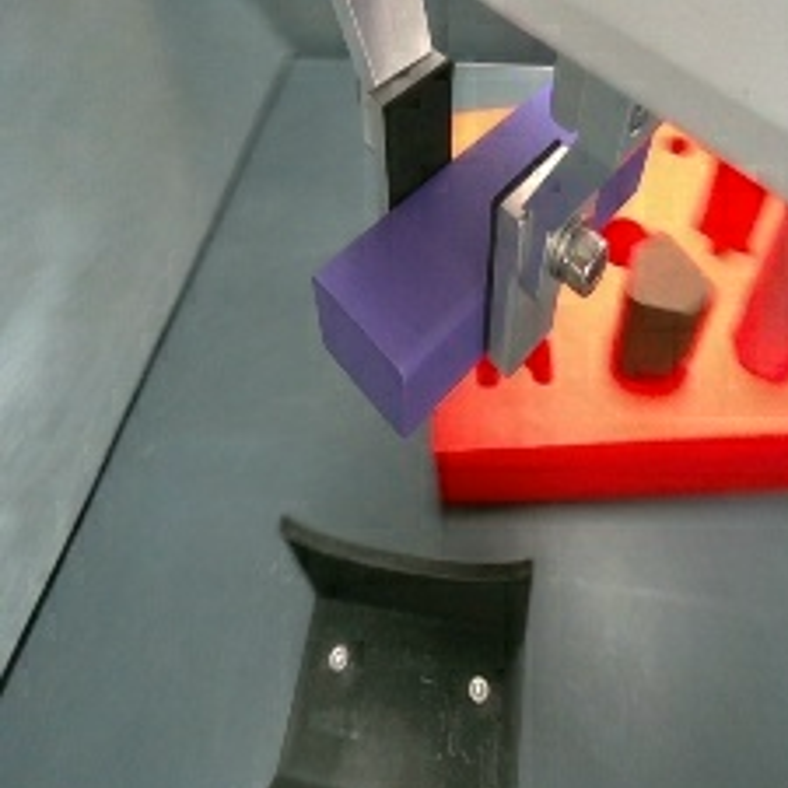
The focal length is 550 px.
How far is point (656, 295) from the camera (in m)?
0.268
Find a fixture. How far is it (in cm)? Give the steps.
Position in the image: (408, 677)
Edges: (299, 681), (518, 706)
Span in pixels = √((518 - 299)² + (706 - 681)²) = 220 px
True span ≈ 11.6 cm
Distance = focal length × true span / span in pixels = 550 × 11.6 / 220 = 29.0 cm
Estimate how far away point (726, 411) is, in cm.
29.3
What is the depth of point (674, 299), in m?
0.266
